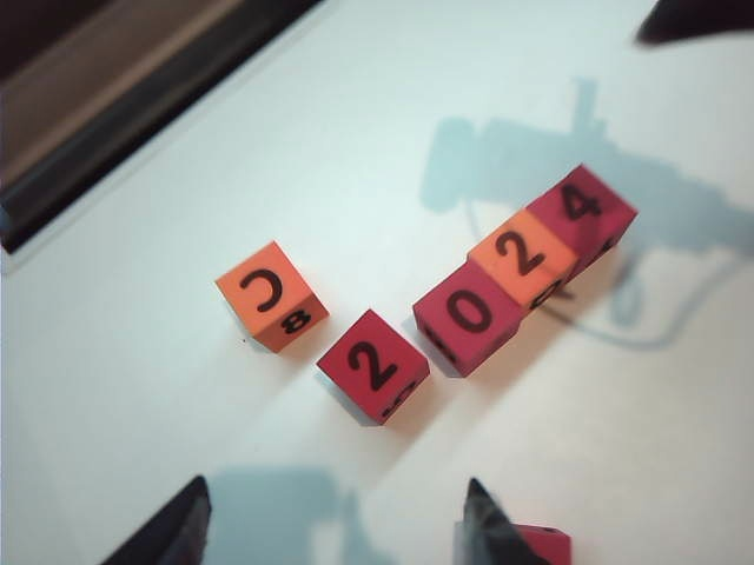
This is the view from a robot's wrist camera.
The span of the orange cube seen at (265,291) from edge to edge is five centimetres.
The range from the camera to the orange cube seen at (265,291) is thirty-six centimetres.
